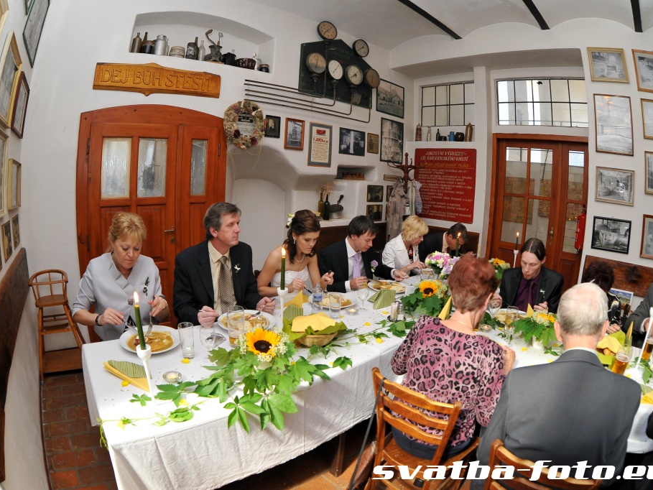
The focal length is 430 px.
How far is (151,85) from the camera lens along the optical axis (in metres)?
4.91

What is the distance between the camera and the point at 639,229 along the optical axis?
5481 mm

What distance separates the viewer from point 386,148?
25.7 feet

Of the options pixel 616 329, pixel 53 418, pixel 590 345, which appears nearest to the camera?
pixel 590 345

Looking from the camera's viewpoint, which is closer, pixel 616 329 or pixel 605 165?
pixel 616 329

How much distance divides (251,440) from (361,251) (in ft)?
8.77

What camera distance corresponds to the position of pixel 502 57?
21.6 feet

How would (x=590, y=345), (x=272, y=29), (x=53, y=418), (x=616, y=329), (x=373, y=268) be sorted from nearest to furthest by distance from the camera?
(x=590, y=345), (x=616, y=329), (x=53, y=418), (x=373, y=268), (x=272, y=29)

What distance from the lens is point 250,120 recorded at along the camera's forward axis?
18.0 ft

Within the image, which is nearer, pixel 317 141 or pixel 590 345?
pixel 590 345

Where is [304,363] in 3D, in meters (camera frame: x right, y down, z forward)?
(-0.12, 0.62, 2.26)

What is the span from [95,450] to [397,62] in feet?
23.4

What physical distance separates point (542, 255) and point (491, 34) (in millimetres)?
4221

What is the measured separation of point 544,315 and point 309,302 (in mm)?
1700

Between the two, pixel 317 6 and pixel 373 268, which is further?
pixel 317 6

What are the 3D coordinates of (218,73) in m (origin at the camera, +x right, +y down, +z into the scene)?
(-1.36, -2.17, 5.42)

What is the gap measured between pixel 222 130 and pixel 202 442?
432 centimetres

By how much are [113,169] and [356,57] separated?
4282 millimetres

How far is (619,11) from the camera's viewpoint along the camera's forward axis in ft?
16.8

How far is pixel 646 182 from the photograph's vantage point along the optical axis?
540 cm

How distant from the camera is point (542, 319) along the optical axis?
9.71ft

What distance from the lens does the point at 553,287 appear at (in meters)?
3.94

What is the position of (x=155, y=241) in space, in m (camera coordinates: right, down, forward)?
(-2.07, -0.04, 5.19)
